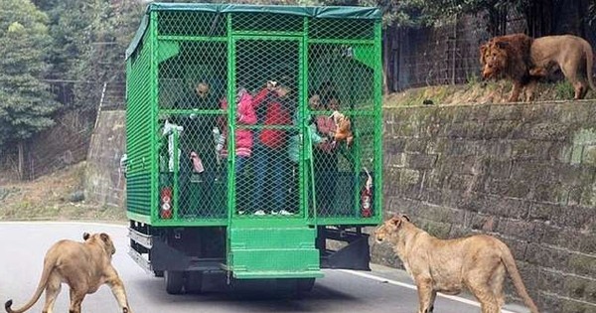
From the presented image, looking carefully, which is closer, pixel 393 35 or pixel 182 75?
pixel 182 75

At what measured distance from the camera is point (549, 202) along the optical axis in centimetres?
1238

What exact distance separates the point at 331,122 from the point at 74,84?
31.7m

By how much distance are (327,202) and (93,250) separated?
295cm

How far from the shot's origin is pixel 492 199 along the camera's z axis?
1393 cm

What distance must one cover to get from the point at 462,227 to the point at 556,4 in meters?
4.67

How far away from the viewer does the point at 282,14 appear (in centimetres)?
1213

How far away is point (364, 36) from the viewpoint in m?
12.5

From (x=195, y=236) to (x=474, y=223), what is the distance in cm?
401

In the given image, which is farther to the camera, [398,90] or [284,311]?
[398,90]

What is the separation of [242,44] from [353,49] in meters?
1.30

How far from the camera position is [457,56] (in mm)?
22094

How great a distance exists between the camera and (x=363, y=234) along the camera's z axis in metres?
12.7

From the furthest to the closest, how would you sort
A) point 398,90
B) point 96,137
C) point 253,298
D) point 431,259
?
point 96,137, point 398,90, point 253,298, point 431,259

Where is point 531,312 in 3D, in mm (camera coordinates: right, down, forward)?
(2129, 1419, 9758)

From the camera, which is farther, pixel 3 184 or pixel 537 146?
pixel 3 184

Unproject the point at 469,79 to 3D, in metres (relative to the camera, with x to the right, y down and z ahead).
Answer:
(3.32, -1.48, 20.75)

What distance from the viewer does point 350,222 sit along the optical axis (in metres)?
12.4

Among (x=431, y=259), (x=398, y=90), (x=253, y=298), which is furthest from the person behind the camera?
(x=398, y=90)

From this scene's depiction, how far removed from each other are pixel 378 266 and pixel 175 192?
618 cm

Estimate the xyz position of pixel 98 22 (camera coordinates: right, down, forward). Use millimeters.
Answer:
(-7877, -5303, 42406)

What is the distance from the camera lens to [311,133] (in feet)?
40.3

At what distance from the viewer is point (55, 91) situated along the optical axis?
42875 mm
